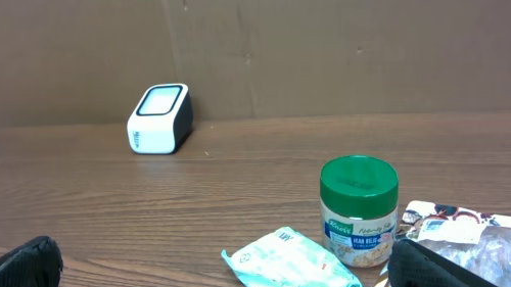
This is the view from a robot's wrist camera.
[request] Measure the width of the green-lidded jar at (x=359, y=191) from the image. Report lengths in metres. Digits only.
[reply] 0.060
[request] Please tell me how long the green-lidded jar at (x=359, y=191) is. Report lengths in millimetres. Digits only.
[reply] 100
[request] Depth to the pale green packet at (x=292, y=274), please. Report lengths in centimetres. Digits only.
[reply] 27.9
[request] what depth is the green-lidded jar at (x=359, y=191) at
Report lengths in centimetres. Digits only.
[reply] 27.4
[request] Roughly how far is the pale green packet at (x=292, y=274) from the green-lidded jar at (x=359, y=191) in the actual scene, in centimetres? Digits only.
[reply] 8.9
